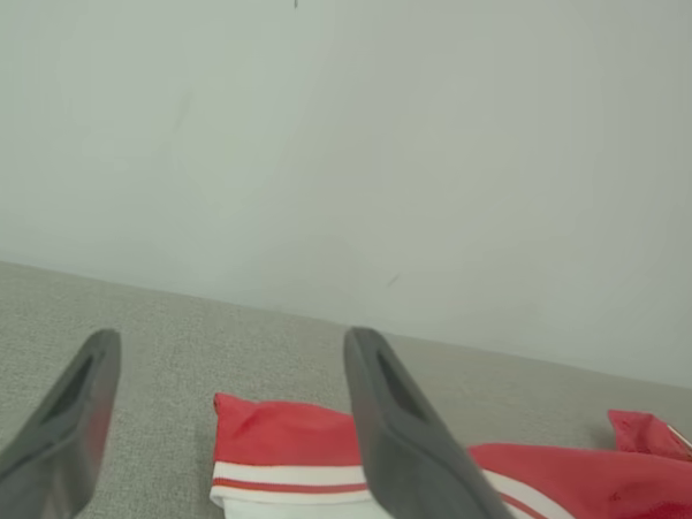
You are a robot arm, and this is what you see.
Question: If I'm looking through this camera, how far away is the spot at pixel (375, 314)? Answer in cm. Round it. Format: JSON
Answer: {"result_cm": 68}

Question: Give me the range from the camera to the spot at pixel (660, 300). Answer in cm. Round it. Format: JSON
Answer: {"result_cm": 76}

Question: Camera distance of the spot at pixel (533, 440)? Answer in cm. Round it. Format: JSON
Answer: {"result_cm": 38}

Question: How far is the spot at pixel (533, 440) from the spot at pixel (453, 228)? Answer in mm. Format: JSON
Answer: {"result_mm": 321}

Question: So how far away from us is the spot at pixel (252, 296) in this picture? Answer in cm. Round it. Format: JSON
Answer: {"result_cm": 63}

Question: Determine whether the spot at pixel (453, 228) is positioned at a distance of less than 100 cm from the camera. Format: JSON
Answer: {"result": true}

